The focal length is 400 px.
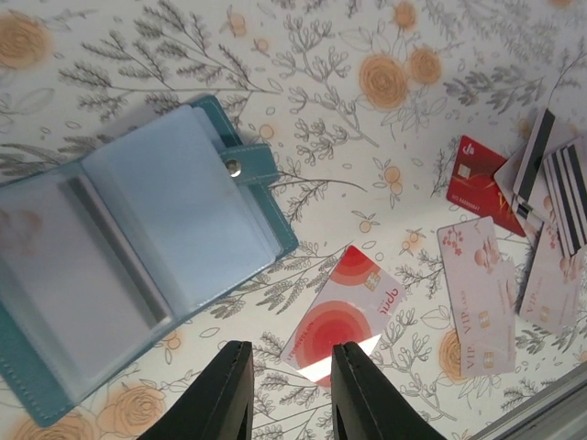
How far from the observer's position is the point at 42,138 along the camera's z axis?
19.9 centimetres

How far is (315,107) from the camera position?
0.844 feet

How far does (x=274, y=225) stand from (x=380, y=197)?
8.2 centimetres

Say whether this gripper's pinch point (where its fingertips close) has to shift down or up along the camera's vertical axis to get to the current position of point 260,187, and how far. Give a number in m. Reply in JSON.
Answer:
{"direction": "up", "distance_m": 0.053}

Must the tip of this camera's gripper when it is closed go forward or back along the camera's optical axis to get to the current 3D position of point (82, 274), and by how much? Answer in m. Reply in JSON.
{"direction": "forward", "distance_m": 0.087}

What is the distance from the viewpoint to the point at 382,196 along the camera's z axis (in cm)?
27.2

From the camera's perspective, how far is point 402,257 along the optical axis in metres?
0.276

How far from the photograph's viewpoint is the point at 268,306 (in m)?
0.239

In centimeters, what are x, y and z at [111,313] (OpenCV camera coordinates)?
(-8.7, 4.5, 18.6)

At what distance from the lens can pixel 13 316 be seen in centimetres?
15.8

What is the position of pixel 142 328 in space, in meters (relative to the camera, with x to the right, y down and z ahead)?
(-0.075, 0.054, 0.196)

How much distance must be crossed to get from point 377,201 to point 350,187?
0.073 ft

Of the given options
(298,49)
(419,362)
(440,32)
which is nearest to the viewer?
(298,49)

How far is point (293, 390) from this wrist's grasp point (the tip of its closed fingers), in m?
0.162

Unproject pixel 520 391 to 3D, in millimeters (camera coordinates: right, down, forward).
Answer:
(177, 134, 310)

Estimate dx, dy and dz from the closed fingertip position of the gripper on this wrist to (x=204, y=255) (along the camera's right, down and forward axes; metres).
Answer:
(-0.047, -0.016, 0.114)

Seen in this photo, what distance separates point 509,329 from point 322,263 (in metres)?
0.168

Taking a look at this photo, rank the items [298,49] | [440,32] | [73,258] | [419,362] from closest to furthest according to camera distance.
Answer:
[73,258], [298,49], [419,362], [440,32]

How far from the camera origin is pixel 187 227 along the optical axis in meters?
0.206

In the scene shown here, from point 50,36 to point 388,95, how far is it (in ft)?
0.682

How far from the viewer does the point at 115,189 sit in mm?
198

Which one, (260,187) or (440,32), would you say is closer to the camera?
(260,187)

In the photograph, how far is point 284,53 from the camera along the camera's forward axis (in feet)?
0.825

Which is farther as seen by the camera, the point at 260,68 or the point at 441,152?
the point at 441,152

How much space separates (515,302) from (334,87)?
0.218 meters

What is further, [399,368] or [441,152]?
[441,152]

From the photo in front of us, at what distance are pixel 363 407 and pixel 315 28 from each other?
25.2cm
